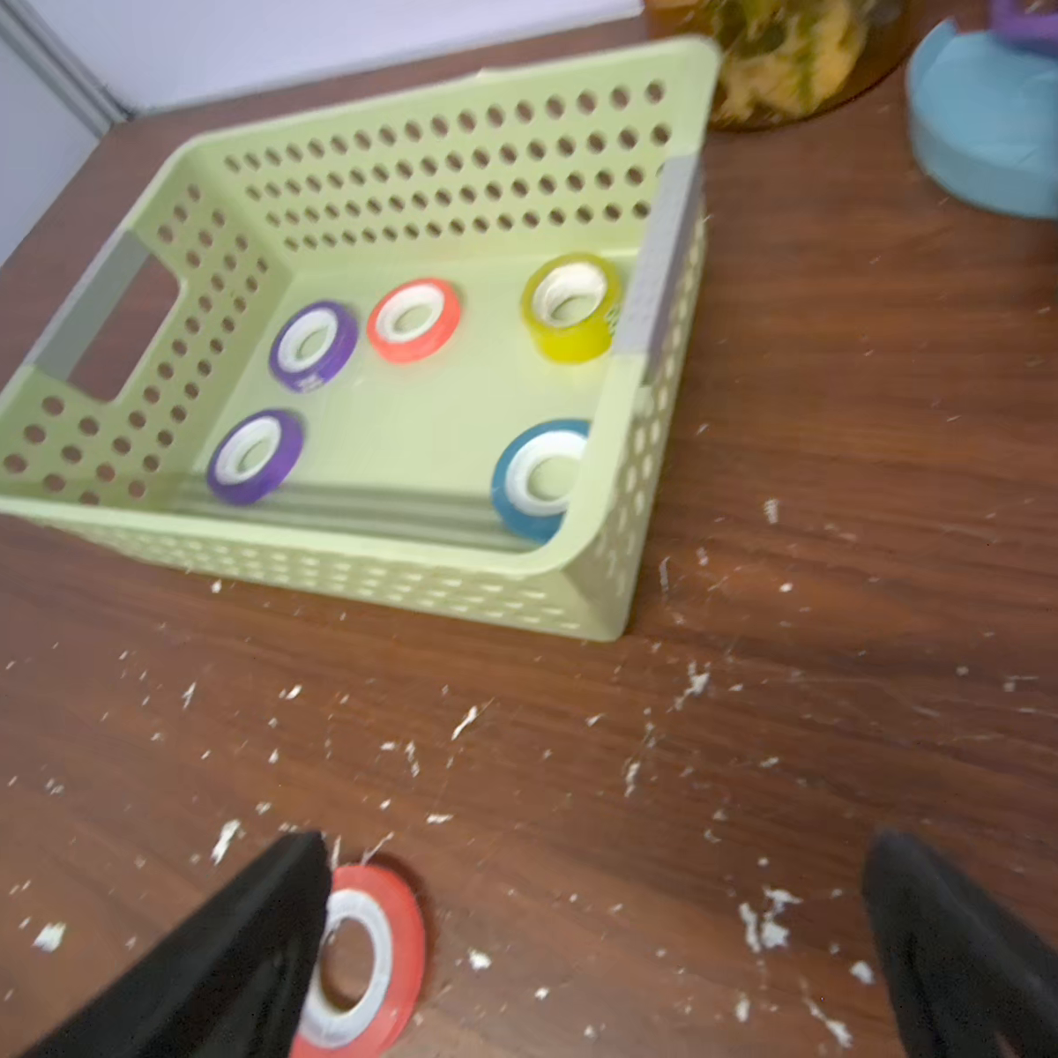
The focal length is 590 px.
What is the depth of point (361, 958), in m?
0.205
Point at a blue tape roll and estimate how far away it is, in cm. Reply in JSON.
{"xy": [530, 516], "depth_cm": 25.5}
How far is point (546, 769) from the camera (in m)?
0.215
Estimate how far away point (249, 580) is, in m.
0.293
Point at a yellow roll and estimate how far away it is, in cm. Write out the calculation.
Position in the image: (577, 280)
Endpoints: (571, 254), (571, 363)
Apparent size = 363 − 254 = 109 px
Actual size ≈ 5.1 cm
Distance from the camera = focal length × actual size ÷ apparent size = 590 × 5.1 ÷ 109 = 27.6 cm
